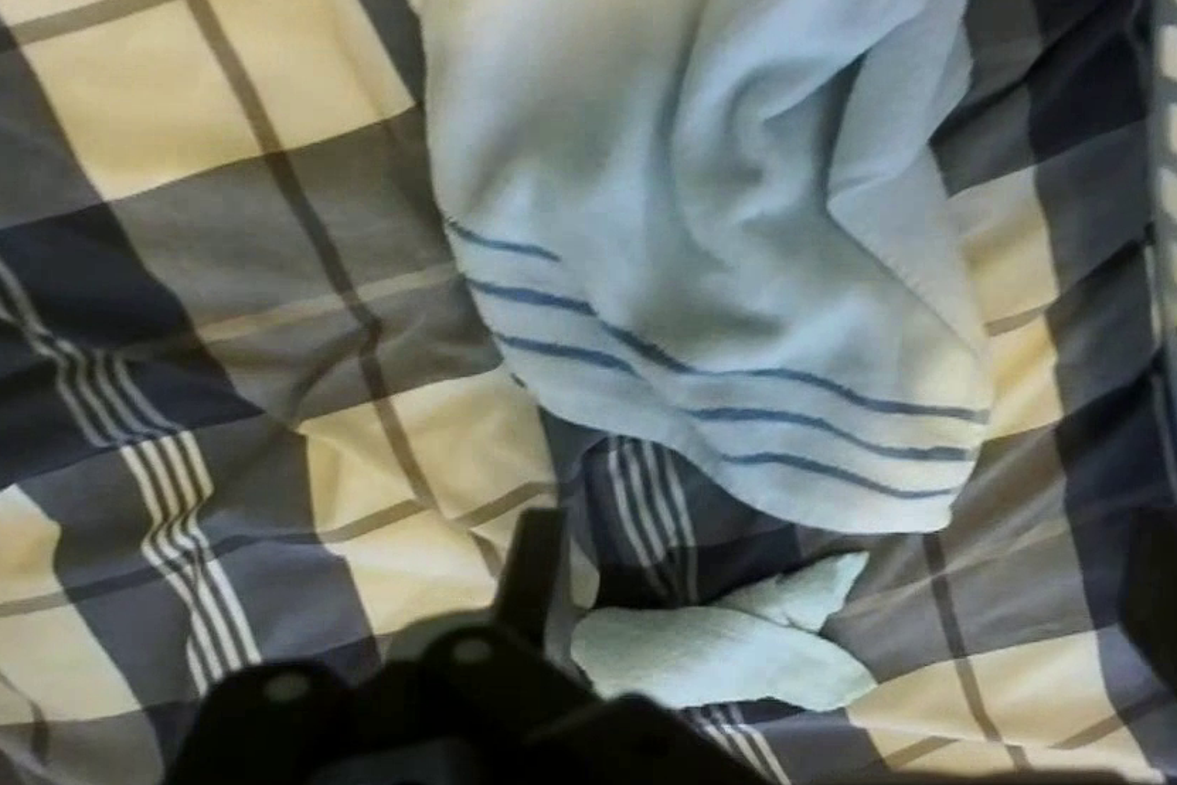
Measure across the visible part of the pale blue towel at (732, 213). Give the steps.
True span ≈ 23.3 cm
Edges: (445, 213), (949, 213)
Apparent span = 949 - 445 = 504 px
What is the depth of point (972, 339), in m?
0.51
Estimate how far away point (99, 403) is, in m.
0.52
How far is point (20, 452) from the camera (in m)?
0.53
